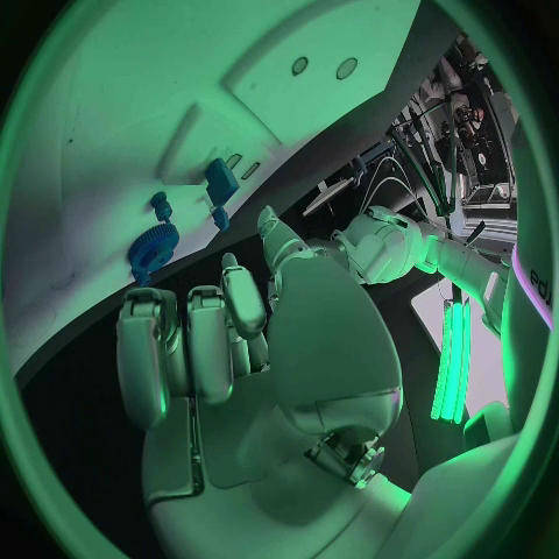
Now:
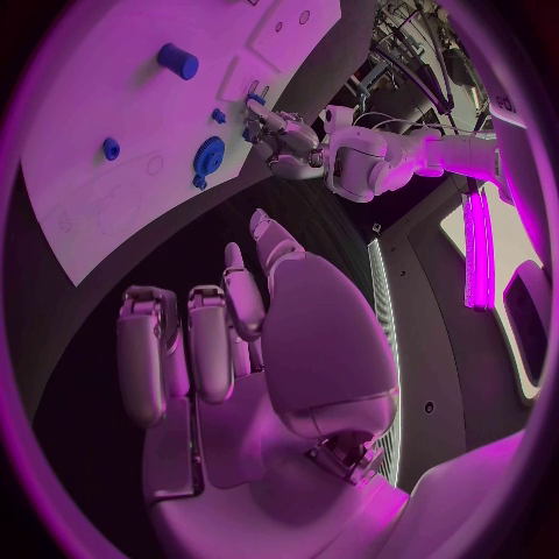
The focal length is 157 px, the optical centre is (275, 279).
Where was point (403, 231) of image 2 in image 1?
[374, 301]
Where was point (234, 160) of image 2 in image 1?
[199, 237]
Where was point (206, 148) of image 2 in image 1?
[144, 246]
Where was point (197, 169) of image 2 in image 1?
[133, 264]
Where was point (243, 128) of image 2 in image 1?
[213, 207]
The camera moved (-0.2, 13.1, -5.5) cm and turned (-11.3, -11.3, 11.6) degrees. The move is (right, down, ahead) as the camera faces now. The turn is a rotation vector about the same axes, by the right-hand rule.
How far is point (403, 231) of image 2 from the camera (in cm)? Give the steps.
Match in image 1: (374, 301)
Lens distortion: too large to triangulate
Depth ≈ 213.7 cm
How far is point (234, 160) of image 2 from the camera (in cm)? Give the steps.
Match in image 1: (199, 237)
Lens distortion: too large to triangulate
Depth ≈ 30.5 cm
